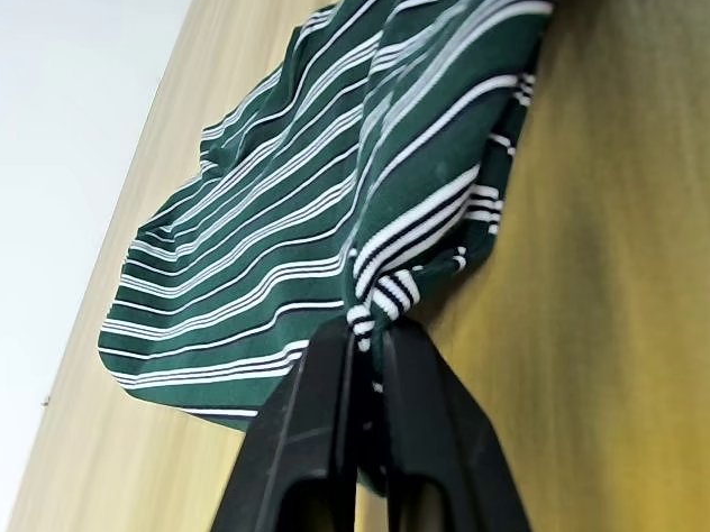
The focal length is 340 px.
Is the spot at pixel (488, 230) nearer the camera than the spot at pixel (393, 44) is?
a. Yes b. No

a.

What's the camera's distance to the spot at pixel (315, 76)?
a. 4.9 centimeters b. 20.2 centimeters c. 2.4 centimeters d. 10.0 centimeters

b.

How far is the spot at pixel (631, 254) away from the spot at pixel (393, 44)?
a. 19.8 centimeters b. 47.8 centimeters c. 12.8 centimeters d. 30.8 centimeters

c.

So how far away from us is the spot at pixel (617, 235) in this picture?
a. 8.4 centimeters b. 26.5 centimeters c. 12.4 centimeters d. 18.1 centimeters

a.

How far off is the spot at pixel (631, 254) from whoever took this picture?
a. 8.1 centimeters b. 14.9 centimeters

a.

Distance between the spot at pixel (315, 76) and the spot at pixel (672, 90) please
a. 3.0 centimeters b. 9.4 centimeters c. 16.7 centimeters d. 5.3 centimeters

c.

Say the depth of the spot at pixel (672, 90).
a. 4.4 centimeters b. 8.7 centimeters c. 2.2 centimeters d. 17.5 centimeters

b.

